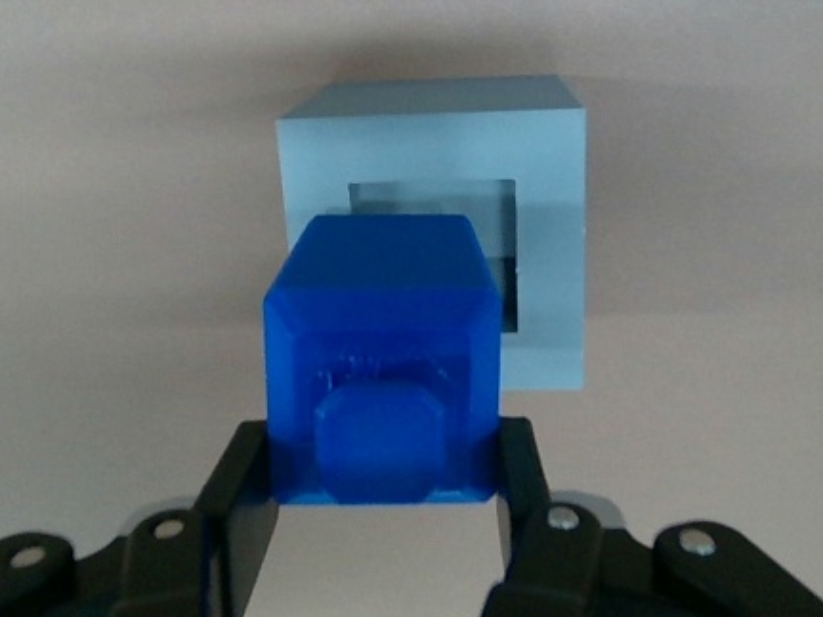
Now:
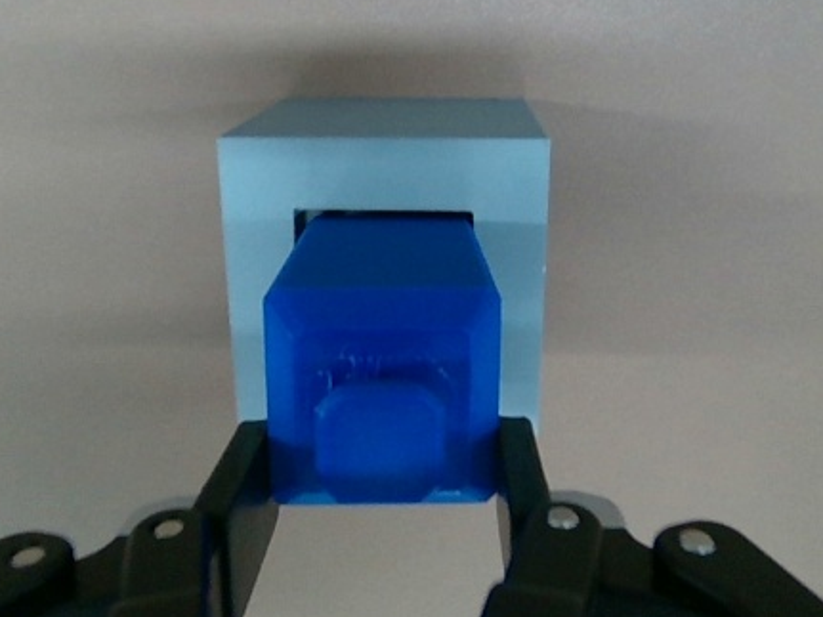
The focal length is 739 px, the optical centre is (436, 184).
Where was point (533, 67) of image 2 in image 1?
[571, 42]
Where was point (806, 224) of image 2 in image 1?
out of view
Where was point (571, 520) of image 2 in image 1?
on the gripper
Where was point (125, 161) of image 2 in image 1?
[192, 151]
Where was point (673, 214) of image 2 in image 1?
[712, 176]
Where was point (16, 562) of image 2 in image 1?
on the gripper
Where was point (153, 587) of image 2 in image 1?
on the gripper
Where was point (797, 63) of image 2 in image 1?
out of view
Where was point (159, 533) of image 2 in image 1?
on the gripper
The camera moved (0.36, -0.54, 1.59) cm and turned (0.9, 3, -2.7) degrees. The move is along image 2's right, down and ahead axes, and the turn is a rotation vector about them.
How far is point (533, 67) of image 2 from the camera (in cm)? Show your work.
Same point in image 1: (571, 42)
Lens distortion: small
Without the rotation = (571, 42) rotated by (-0.9, -3, 2.7) degrees = (537, 61)
Disparity in y = 61 − 67 = -6 px, too small to triangulate
Depth by eye ≈ 27.0 cm
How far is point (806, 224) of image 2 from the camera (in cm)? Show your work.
Same point in image 1: out of view, so can't triangulate
Depth by eye ≈ 28.3 cm
